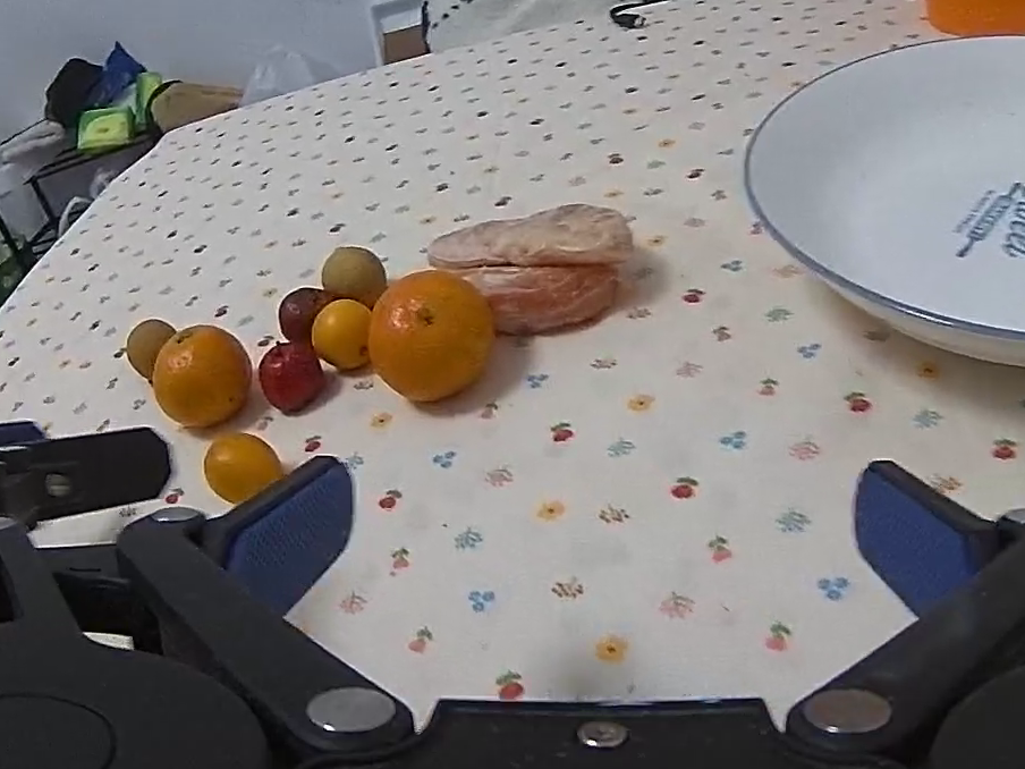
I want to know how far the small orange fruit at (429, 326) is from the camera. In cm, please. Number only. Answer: 25.7
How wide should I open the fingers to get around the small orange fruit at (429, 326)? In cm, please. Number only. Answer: 4.0
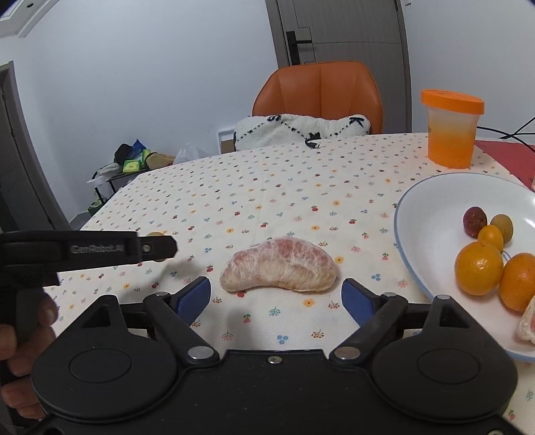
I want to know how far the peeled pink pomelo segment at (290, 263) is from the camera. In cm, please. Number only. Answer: 18.1
